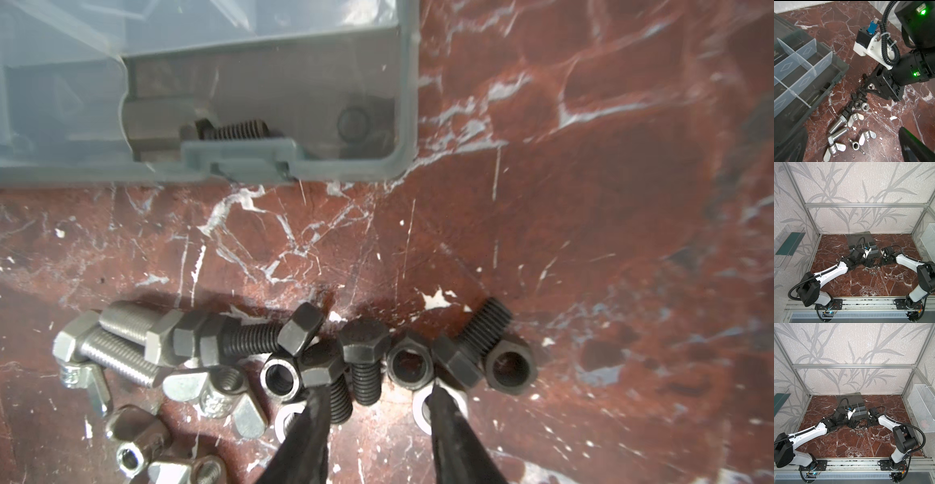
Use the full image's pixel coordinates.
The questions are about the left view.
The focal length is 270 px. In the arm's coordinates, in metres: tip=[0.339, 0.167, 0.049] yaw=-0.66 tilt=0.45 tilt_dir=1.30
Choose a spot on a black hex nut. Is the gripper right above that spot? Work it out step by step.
Black hex nut: at (410, 364)
Where the gripper would land: (385, 361)
Error right in the picture ≈ 0.012 m
Error up in the picture ≈ -0.004 m
Picture right, in the arm's axes = (cos(yaw), sin(yaw)) = (cos(-0.66), sin(-0.66)) = (0.790, -0.613)
Picture up, in the arm's axes = (-sin(yaw), cos(yaw)) = (0.613, 0.790)
Move = error right × picture right + error up × picture up = 0.012 × (0.790, -0.613) + (-0.004) × (0.613, 0.790) = (0.007, -0.011) m
Goal = tip + move = (0.339, 0.167) + (0.007, -0.011) = (0.346, 0.156) m
Length of the move = √(0.007² + (-0.011)²) = 0.013 m
Lined up (within 0.02 m)? 0.013 < 0.02, so yes
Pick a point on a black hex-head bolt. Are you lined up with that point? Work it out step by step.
Black hex-head bolt: at (363, 364)
Where the gripper would land: (385, 361)
Error right in the picture ≈ -0.009 m
Error up in the picture ≈ 0.000 m
Picture right, in the arm's axes = (cos(yaw), sin(yaw)) = (cos(-0.66), sin(-0.66)) = (0.790, -0.613)
Picture up, in the arm's axes = (-sin(yaw), cos(yaw)) = (0.613, 0.790)
Move = error right × picture right + error up × picture up = -0.009 × (0.790, -0.613) + 0.000 × (0.613, 0.790) = (-0.007, 0.006) m
Goal = tip + move = (0.339, 0.167) + (-0.007, 0.006) = (0.332, 0.173) m
Length of the move = √((-0.007)² + 0.006²) = 0.009 m
Lined up (within 0.02 m)? 0.009 < 0.02, so yes
